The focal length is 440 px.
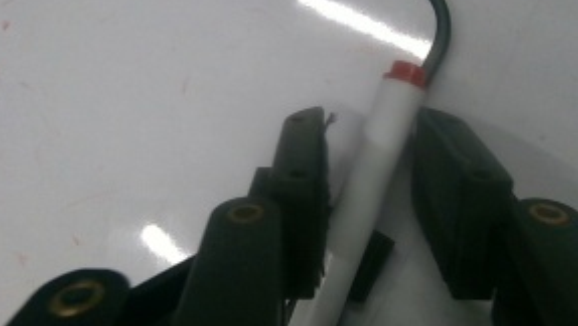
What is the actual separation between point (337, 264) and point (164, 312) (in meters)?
0.038

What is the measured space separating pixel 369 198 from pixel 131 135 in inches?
3.17

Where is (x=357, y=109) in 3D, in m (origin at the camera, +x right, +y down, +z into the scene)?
(0.018, -0.014, 0.113)

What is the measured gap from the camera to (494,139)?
104mm

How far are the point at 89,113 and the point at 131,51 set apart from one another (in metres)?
0.024

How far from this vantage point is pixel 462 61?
4.33 inches

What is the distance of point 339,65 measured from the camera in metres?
0.117

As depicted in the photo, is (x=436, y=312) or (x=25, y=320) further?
(x=436, y=312)

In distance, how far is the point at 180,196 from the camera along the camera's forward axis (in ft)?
0.417

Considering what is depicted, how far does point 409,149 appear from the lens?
10.2 centimetres

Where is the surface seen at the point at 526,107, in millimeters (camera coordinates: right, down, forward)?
(59, -14, 103)

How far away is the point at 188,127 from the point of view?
13.1 cm

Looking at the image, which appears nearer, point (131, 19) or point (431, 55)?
point (431, 55)

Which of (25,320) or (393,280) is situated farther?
(393,280)

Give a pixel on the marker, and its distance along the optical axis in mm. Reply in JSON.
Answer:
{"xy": [373, 184], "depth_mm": 90}

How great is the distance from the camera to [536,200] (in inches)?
2.72

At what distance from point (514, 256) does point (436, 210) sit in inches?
0.74

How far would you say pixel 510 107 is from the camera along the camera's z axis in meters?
0.104
